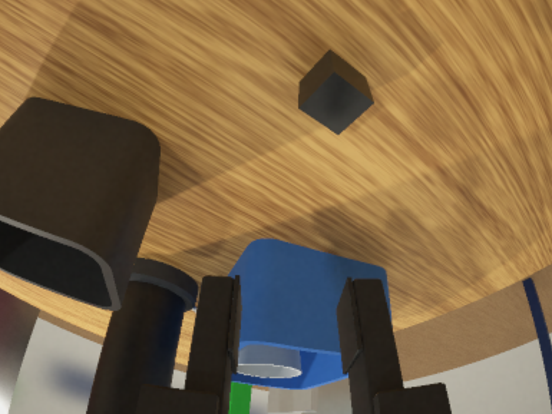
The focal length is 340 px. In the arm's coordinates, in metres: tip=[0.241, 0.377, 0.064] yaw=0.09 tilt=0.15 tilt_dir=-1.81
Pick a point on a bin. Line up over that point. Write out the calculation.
Bin: pixel (296, 307)
Spot straight below the gripper: (296, 145)
Error right in the image ≈ 0.009 m
Error up in the image ≈ -0.099 m
Image right, in the arm's axes = (cos(yaw), sin(yaw)) = (cos(0.09), sin(0.09)) = (0.996, 0.090)
Image up, in the arm's axes = (-sin(yaw), cos(yaw)) = (-0.090, 0.996)
Move = error right · image right + error up · image up = 0.009 · (0.996, 0.090) + (-0.099) · (-0.090, 0.996) = (0.018, -0.098) m
Target = tip + move = (0.241, 0.377) + (0.018, -0.098) = (0.259, 0.279) m
Length of the move = √(0.018² + (-0.098)²) = 0.100 m
Lined up to begin with (within 0.02 m)? 0.100 ≥ 0.02, so no
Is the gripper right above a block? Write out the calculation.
Block: pixel (334, 93)
Spot straight below the gripper: (296, 145)
Error right in the image ≈ 0.012 m
Error up in the image ≈ 0.048 m
Image right, in the arm's axes = (cos(yaw), sin(yaw)) = (cos(0.09), sin(0.09)) = (0.996, 0.090)
Image up, in the arm's axes = (-sin(yaw), cos(yaw)) = (-0.090, 0.996)
Move = error right · image right + error up · image up = 0.012 · (0.996, 0.090) + 0.048 · (-0.090, 0.996) = (0.008, 0.049) m
Target = tip + move = (0.241, 0.377) + (0.008, 0.049) = (0.249, 0.426) m
Length of the move = √(0.008² + 0.049²) = 0.050 m
Lined up (within 0.02 m)? 0.050 ≥ 0.02, so no
